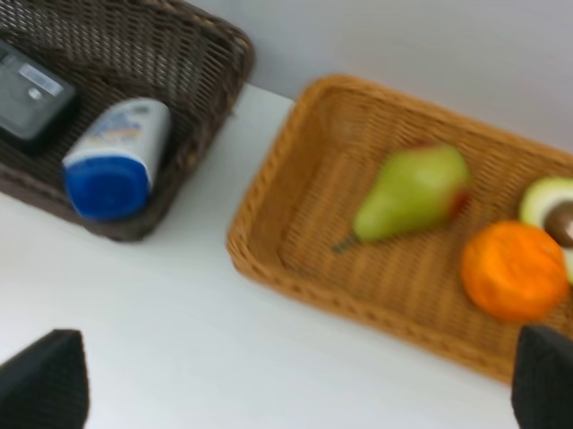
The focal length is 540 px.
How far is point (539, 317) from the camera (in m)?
0.387
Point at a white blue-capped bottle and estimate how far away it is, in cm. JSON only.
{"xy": [117, 160], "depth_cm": 33.8}
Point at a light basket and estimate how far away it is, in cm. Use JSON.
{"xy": [269, 197], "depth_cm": 39.4}
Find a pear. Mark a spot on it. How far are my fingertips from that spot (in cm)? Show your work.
Where the fingertips would meet: at (307, 355), depth ≈ 12.0 cm
Pear: at (412, 191), depth ≈ 39.1 cm
Ahead = object depth - fingertip depth = 39.1 - 12.0 = 27.1 cm
Right of the fingertips ≈ 8.6 cm
Down from the fingertips ≈ -4.9 cm
Distance = √(ahead² + right² + down²) = √(27.1² + 8.6² + (-4.9)²) = 28.9 cm
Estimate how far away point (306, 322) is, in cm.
42.0
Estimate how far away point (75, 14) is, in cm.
45.1
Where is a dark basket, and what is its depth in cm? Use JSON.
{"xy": [216, 72], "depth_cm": 42.8}
